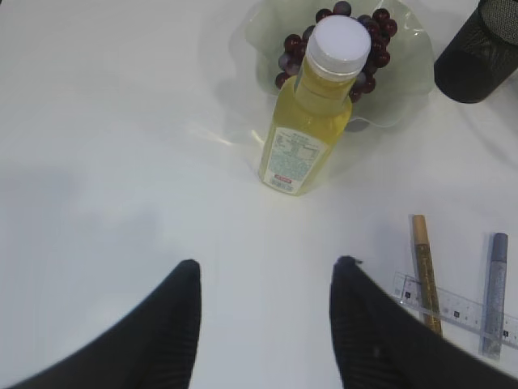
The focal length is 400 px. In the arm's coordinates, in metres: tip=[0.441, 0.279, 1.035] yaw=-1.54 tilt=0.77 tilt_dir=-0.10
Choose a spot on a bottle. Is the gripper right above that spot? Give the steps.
Bottle: at (313, 109)
Where the gripper would land: (223, 327)
Offset right in the image ≈ 0.055 m
Offset up in the image ≈ 0.150 m
Image right, in the arm's axes = (cos(yaw), sin(yaw)) = (cos(-1.54), sin(-1.54)) = (0.031, -1.000)
Image up, in the arm's axes = (-sin(yaw), cos(yaw)) = (1.000, 0.031)
Move = offset right * image right + offset up * image up = 0.055 * (0.031, -1.000) + 0.150 * (1.000, 0.031) = (0.152, -0.050) m
Target = tip + move = (0.441, 0.279) + (0.152, -0.050) = (0.593, 0.229) m
Distance to move = sqrt(0.152^2 + (-0.050)^2) = 0.160 m
Lined up (within 0.02 m)? 0.160 >= 0.02, so no
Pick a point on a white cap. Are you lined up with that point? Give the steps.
White cap: at (338, 44)
Where the gripper would land: (223, 327)
Offset right in the image ≈ 0.057 m
Offset up in the image ≈ 0.164 m
Image right, in the arm's axes = (cos(yaw), sin(yaw)) = (cos(-1.54), sin(-1.54)) = (0.031, -1.000)
Image up, in the arm's axes = (-sin(yaw), cos(yaw)) = (1.000, 0.031)
Move = offset right * image right + offset up * image up = 0.057 * (0.031, -1.000) + 0.164 * (1.000, 0.031) = (0.166, -0.052) m
Target = tip + move = (0.441, 0.279) + (0.166, -0.052) = (0.607, 0.227) m
Distance to move = sqrt(0.166^2 + (-0.052)^2) = 0.174 m
Lined up (within 0.02 m)? 0.174 >= 0.02, so no
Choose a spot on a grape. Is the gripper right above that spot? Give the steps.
Grape: at (292, 40)
Where the gripper would land: (223, 327)
Offset right in the image ≈ 0.055 m
Offset up in the image ≈ 0.275 m
Image right, in the arm's axes = (cos(yaw), sin(yaw)) = (cos(-1.54), sin(-1.54)) = (0.031, -1.000)
Image up, in the arm's axes = (-sin(yaw), cos(yaw)) = (1.000, 0.031)
Move = offset right * image right + offset up * image up = 0.055 * (0.031, -1.000) + 0.275 * (1.000, 0.031) = (0.277, -0.046) m
Target = tip + move = (0.441, 0.279) + (0.277, -0.046) = (0.718, 0.233) m
Distance to move = sqrt(0.277^2 + (-0.046)^2) = 0.281 m
Lined up (within 0.02 m)? 0.281 >= 0.02, so no
